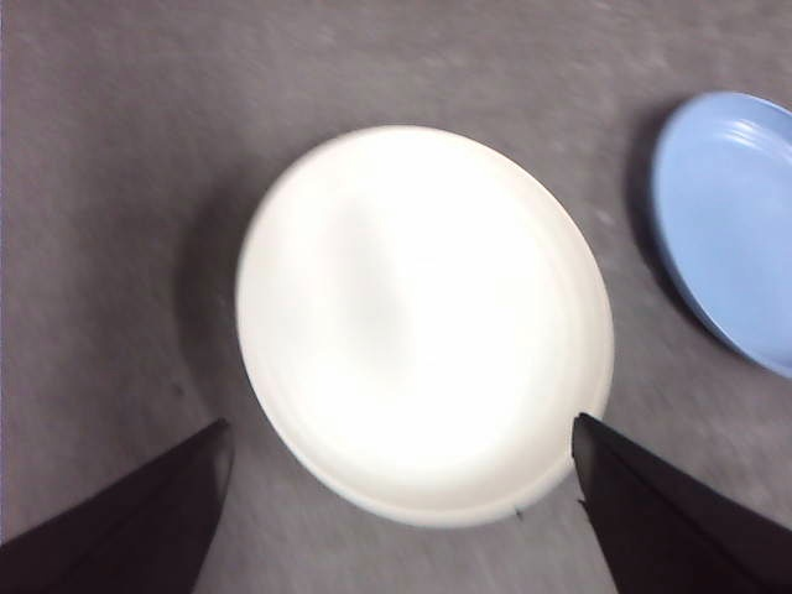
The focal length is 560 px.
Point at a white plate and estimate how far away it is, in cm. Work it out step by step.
Pixel: (425, 309)
Edge pixels: (331, 487), (512, 162)
Apparent size = √((512 - 331)² + (487 - 162)²) = 372 px
Actual size ≈ 20.8 cm
Distance = focal length · actual size / apparent size = 560 · 20.8 / 372 = 31.3 cm
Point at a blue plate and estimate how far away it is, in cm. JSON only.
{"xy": [722, 172], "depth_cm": 40.5}
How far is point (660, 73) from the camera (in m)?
0.420
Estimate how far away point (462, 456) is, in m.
0.293
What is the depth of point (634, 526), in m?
0.095
